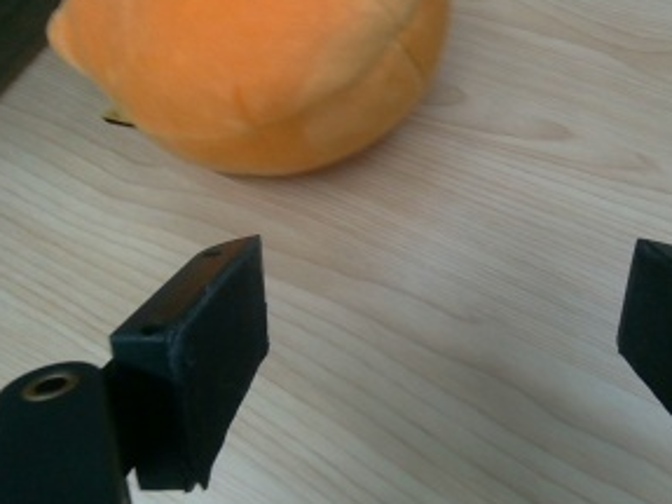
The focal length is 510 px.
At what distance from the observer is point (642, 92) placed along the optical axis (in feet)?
0.699

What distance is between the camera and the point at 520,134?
215 millimetres

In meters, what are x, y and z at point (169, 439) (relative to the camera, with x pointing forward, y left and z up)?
(0.073, 0.023, -0.026)

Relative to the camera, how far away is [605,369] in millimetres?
171

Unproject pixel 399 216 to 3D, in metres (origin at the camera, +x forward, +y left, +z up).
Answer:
(0.208, -0.026, 0.014)

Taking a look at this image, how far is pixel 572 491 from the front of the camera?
0.519 feet

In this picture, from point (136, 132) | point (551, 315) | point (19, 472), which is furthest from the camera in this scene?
point (136, 132)

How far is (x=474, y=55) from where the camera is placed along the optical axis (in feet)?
0.775

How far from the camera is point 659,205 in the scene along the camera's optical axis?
0.626 ft

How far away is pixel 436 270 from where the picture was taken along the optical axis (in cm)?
19.6

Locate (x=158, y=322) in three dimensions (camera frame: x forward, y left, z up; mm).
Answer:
(73, 24, -10)

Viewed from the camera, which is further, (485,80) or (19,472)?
(485,80)

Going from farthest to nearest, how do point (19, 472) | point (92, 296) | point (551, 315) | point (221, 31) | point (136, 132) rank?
point (136, 132) → point (92, 296) → point (551, 315) → point (221, 31) → point (19, 472)

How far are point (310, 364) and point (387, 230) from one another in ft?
0.199

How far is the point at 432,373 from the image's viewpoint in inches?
7.12

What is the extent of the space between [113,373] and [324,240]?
14.1 cm

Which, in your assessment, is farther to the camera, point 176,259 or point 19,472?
point 176,259

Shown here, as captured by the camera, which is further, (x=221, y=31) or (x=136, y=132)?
(x=136, y=132)

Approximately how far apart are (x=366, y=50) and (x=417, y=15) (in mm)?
22

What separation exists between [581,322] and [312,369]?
10.0cm

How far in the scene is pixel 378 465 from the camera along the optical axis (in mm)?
173

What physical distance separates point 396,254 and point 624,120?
0.117m

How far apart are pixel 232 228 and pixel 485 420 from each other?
12.6 cm
